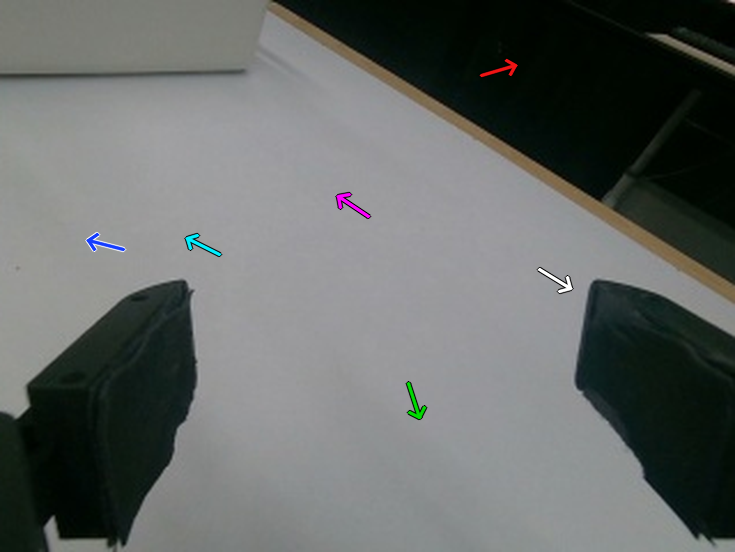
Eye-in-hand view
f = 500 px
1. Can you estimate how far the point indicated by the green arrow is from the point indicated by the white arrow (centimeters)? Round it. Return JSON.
{"value_cm": 17}
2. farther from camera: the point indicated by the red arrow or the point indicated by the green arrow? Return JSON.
{"value": "point indicated by the red arrow"}
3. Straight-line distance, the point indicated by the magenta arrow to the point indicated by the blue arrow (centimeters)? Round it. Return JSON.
{"value_cm": 15}
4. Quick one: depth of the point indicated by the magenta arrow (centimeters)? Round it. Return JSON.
{"value_cm": 31}
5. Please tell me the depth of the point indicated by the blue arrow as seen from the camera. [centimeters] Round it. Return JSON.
{"value_cm": 21}
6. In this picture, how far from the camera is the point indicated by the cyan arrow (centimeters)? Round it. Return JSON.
{"value_cm": 23}
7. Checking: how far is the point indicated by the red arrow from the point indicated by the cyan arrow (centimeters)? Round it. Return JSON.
{"value_cm": 163}
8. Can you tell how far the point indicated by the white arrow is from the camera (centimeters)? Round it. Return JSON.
{"value_cm": 32}
